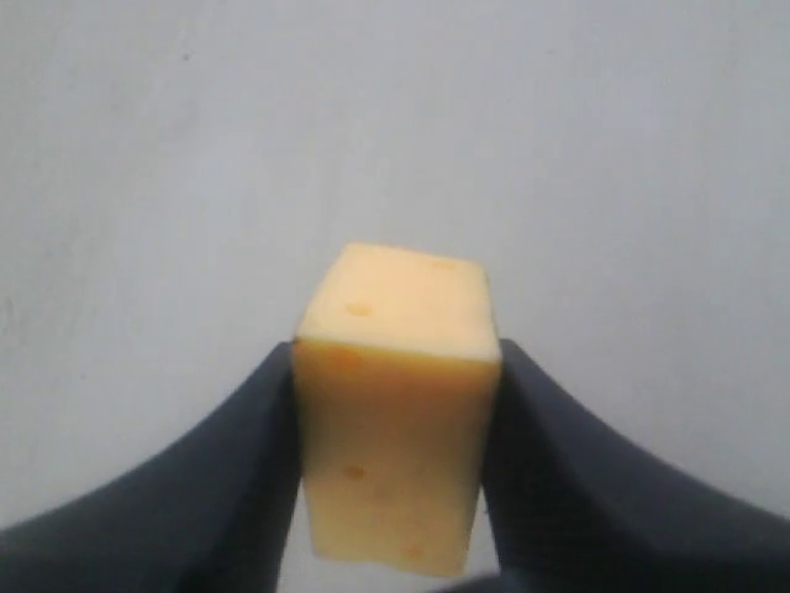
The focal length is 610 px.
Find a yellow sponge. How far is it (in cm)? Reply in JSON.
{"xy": [395, 470], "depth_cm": 10.8}
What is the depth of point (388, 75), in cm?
25.8
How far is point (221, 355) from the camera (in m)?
0.227
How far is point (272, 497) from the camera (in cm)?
7.0
